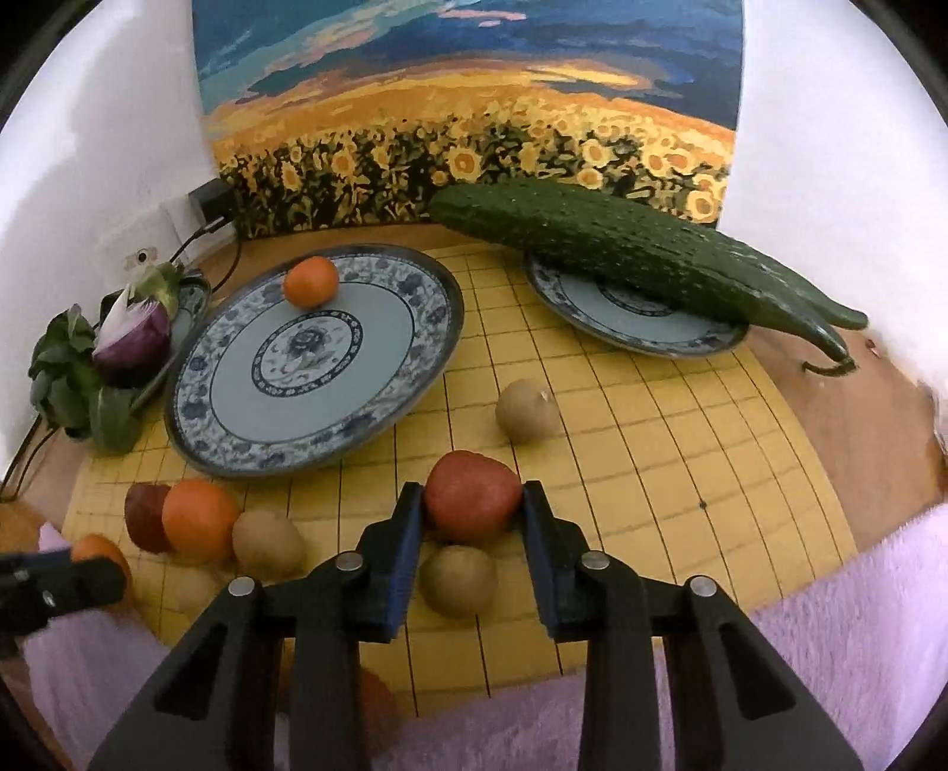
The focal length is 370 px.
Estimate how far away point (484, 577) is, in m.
0.10
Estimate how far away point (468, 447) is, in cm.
14.7
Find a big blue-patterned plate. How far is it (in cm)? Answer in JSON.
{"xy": [415, 368], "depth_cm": 16.3}
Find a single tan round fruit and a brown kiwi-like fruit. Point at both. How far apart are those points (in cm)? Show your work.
Single tan round fruit: at (526, 411), depth ≈ 13.3 cm
Brown kiwi-like fruit: at (460, 580), depth ≈ 9.8 cm
Gap in the image plane ≈ 5.4 cm
Depth gap = 13.3 - 9.8 = 3.5 cm
Straight-line distance = sqrt(gap in the image plane^2 + depth gap^2) = sqrt(5.4^2 + 3.5^2) = 6.4 cm
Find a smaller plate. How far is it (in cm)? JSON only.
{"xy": [652, 338], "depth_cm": 17.7}
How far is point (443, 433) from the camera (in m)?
0.15
